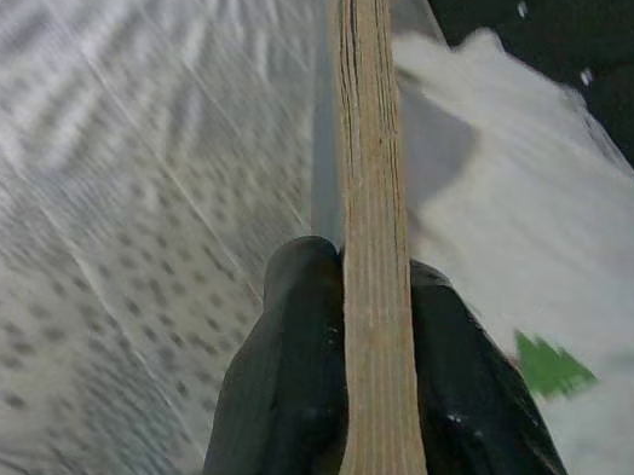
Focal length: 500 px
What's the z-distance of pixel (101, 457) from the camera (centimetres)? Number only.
23.1
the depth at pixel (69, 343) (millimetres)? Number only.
252
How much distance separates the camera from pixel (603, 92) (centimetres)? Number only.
69.5
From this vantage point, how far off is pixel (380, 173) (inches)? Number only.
2.9
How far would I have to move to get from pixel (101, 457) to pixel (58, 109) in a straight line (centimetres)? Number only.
23.5
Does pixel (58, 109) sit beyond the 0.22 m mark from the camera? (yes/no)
Yes
